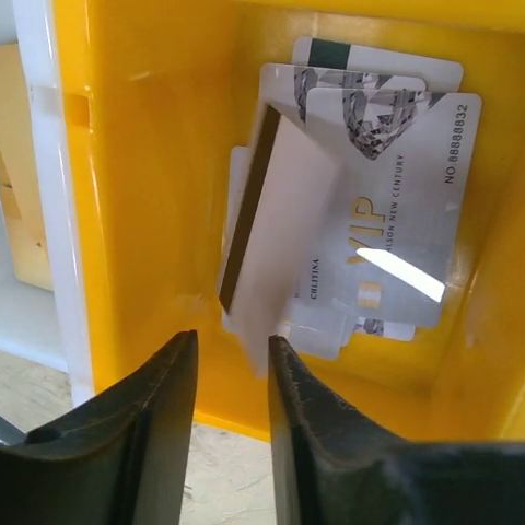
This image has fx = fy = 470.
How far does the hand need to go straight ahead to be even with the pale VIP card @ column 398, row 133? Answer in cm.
5.5 centimetres
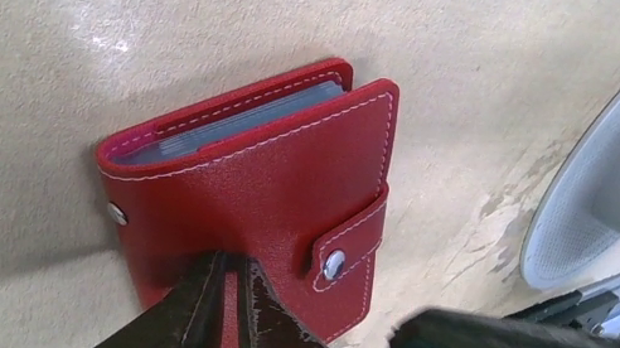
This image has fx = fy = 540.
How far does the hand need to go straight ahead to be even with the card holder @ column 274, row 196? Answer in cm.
0.7 centimetres
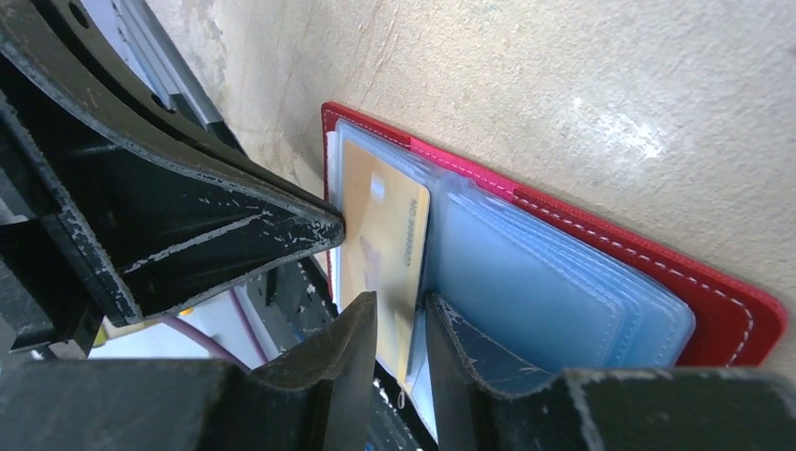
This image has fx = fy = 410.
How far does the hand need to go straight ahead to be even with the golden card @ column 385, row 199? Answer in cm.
2.3 centimetres
